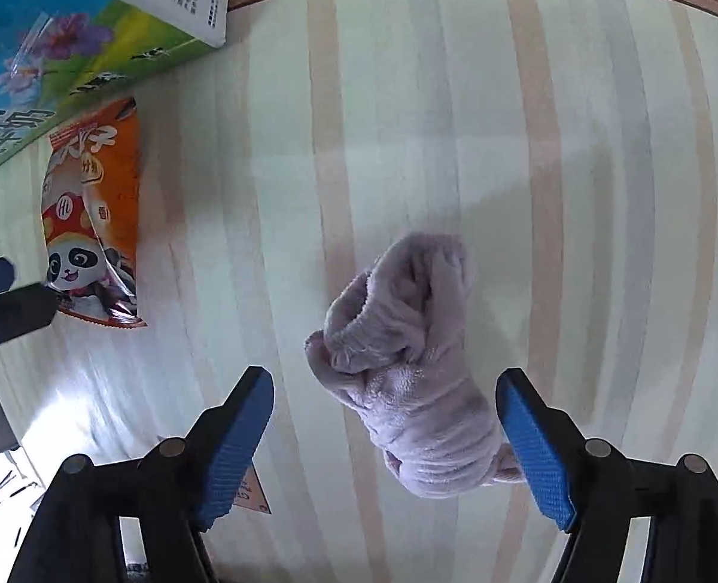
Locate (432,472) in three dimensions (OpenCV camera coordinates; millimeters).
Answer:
(30, 76, 140)

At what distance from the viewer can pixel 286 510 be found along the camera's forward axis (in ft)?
0.704

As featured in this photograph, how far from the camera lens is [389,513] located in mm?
195

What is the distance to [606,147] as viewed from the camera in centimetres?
12.1

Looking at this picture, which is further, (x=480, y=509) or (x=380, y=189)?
(x=480, y=509)

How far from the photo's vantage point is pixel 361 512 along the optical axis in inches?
7.87

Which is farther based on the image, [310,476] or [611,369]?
[310,476]

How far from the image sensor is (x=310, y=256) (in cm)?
16.5

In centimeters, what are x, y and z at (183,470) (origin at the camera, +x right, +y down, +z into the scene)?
(-3.9, 4.0, 6.9)

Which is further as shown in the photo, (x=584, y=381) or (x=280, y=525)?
(x=280, y=525)

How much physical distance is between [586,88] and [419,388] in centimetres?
14.1

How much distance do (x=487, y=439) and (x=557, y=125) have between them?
13.3 centimetres

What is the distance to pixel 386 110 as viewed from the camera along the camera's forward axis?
13.9 centimetres

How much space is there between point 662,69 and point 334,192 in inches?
6.52

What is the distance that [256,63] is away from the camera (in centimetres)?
14.3

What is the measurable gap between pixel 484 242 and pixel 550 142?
2.02 inches

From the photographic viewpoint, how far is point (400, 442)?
0.138 metres

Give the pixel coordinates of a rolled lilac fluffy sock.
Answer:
(416, 378)
